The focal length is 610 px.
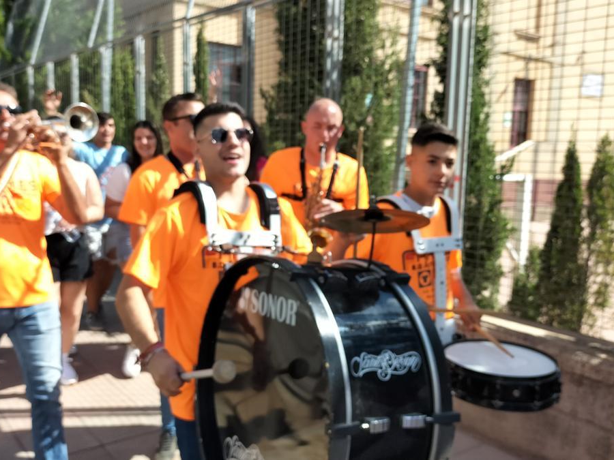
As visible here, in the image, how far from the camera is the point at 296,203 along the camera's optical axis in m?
3.90

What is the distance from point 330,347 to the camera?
1590 mm

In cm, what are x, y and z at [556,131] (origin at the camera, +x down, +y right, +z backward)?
(-65, 166, -420)

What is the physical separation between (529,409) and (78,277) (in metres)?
3.40

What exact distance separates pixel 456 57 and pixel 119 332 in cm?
402

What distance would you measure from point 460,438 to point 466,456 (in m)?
0.25

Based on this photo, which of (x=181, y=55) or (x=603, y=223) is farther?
(x=181, y=55)

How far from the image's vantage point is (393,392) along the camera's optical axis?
5.56ft

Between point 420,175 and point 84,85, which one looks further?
point 84,85

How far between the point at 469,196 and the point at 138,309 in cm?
314

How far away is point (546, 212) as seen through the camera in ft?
14.0

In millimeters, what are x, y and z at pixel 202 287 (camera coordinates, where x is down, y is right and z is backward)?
(216, -387, -2266)

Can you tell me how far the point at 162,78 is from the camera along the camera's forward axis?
822cm

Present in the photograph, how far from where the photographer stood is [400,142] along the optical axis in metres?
5.05

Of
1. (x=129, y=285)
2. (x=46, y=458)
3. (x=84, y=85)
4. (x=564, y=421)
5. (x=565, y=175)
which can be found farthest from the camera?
(x=84, y=85)

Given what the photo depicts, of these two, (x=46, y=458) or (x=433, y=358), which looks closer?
(x=433, y=358)

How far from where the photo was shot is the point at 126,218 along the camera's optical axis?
3483 mm

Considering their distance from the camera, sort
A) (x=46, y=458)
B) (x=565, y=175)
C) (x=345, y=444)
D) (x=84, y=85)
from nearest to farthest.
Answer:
(x=345, y=444) → (x=46, y=458) → (x=565, y=175) → (x=84, y=85)

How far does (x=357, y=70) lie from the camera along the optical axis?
547 centimetres

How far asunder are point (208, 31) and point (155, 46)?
3.64 ft

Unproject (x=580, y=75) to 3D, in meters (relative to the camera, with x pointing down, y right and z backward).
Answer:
(-0.98, 1.73, -4.00)

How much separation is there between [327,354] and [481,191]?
11.0 feet

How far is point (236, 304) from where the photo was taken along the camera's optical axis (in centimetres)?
202
